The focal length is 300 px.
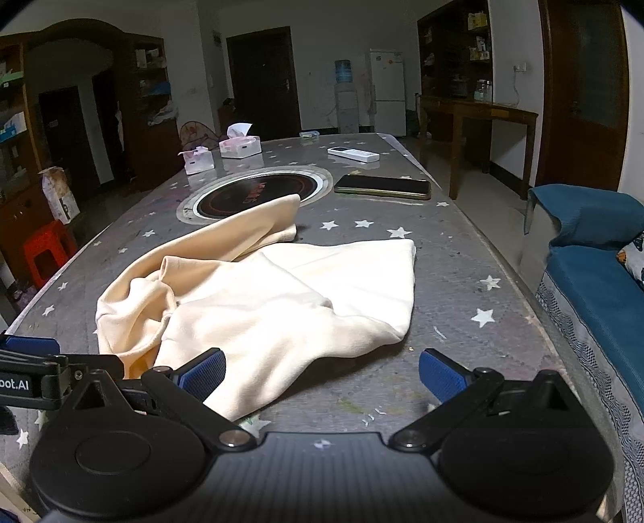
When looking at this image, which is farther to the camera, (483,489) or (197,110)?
(197,110)

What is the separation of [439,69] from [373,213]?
14.056 ft

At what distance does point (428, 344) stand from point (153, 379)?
0.200m

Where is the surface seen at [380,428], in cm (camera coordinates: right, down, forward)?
(3.7, 9.5, 17.0)

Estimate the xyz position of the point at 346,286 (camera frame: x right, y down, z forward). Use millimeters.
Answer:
(23, 7, 271)

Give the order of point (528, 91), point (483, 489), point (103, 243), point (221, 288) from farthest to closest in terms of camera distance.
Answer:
point (528, 91) > point (103, 243) > point (221, 288) > point (483, 489)

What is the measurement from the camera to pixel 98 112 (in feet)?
10.158

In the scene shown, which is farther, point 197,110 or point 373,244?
point 197,110

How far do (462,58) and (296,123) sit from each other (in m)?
2.799

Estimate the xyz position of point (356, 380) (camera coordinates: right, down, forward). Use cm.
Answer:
(2.5, 7.2, 20.2)

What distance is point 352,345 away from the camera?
0.187m

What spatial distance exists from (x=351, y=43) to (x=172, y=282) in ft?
16.435

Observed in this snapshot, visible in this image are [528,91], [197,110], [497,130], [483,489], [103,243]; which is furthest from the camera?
[197,110]

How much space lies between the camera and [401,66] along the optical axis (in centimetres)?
351.0

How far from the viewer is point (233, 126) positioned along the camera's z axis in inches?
33.24

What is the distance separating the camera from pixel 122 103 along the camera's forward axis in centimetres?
270.0

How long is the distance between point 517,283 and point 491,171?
117.57 inches

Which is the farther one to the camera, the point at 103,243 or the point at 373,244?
the point at 103,243

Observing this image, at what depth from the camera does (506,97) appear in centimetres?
195.6

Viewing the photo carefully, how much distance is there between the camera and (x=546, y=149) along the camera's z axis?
5.328 ft

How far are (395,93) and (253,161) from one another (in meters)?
4.066

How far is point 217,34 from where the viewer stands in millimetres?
3324

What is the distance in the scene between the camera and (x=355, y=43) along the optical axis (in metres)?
3.601
